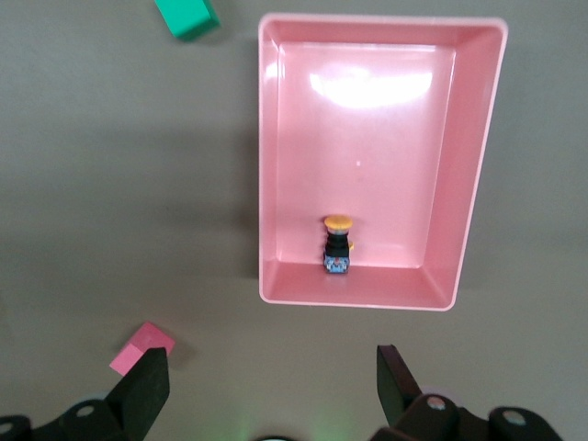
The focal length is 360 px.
Which of the green cube at (188, 16) or the button at (337, 245) would come nearer the other if slid leftward in the camera's view?
The button

If the aim is to nudge the button at (337, 245) so it ends up nearer the green cube at (188, 16), should the gripper contact the button at (337, 245) on its left or right side from the camera's perspective?
Right

Sweeping your gaze down the frame from its upper edge, which would you notice first, the green cube at (188, 16) or the button at (337, 245)?
The green cube

